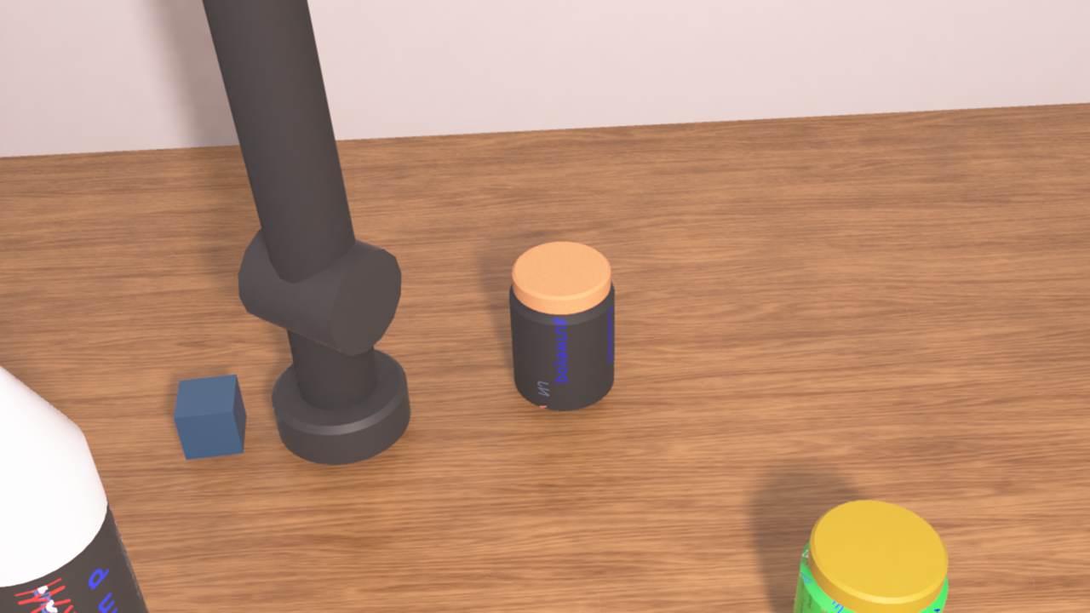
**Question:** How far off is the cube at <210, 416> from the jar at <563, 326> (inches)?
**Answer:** Straight line: 9.3 inches.

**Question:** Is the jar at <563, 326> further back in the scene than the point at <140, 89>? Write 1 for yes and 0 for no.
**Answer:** 0

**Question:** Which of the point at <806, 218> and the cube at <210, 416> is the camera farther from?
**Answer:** I'd go with the point at <806, 218>.

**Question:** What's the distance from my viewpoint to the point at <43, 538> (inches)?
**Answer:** It's roughly 20.8 inches from the lens.

